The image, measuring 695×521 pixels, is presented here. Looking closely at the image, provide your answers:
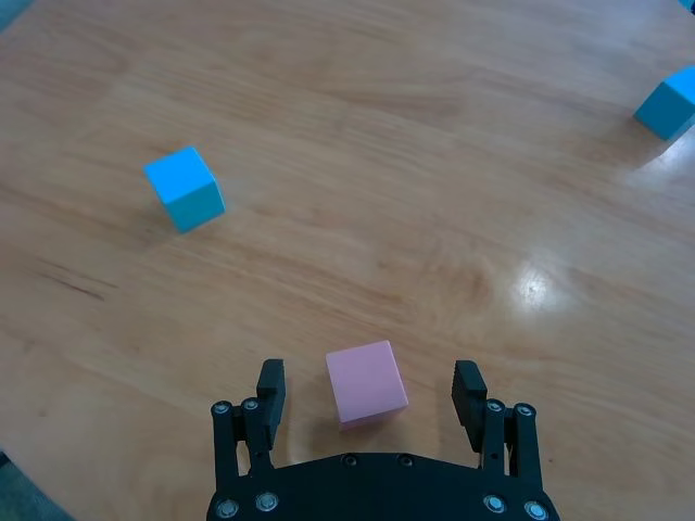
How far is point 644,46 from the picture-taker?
1.137 feet

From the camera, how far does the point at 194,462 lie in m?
0.195

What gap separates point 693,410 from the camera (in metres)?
0.214

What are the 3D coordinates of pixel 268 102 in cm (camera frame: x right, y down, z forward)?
(-5.3, -11.6, 30.3)

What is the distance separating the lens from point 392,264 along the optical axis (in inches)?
9.72

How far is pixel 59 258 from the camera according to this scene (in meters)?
0.241

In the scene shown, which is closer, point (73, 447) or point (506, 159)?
point (73, 447)

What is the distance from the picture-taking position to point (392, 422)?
0.678 feet

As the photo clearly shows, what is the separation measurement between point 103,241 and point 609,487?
0.962ft

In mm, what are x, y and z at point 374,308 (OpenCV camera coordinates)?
(17, 24, 234)

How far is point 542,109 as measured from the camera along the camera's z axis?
30.9 cm

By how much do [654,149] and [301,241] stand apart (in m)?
0.255

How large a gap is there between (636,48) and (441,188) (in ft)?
0.754

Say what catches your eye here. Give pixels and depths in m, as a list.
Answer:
- pink block (368, 380): 0.185 m

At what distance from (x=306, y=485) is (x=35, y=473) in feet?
0.536

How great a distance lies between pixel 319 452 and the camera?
0.199 meters

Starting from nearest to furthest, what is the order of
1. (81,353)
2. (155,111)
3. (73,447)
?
(73,447)
(81,353)
(155,111)

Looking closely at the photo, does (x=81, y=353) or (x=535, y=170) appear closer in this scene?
(x=81, y=353)
